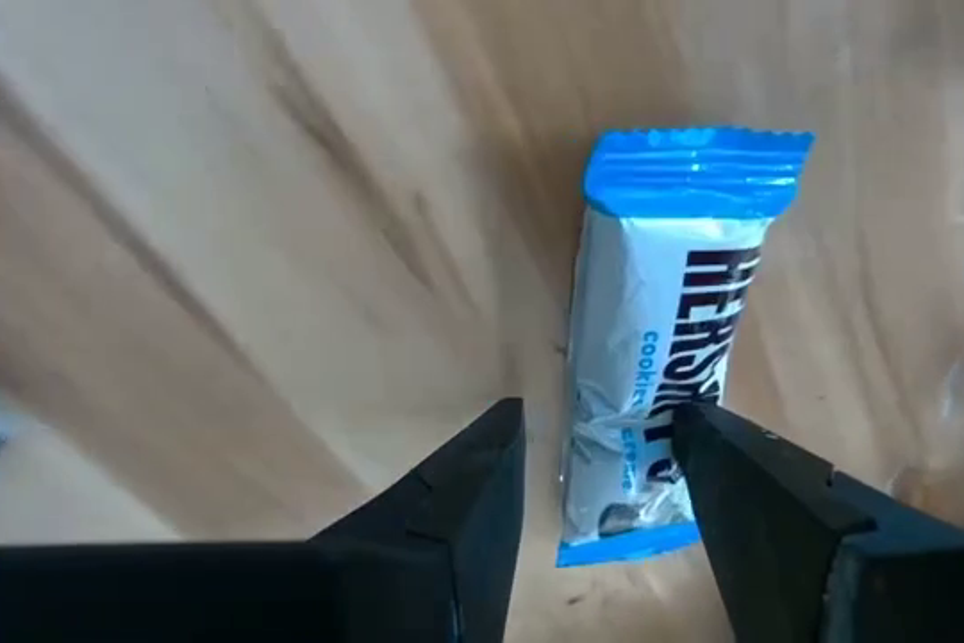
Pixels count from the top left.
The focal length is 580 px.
| hand-cam up/down offset from the tool axis to the white-and-blue candy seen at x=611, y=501 | Down by 0.015 meters |
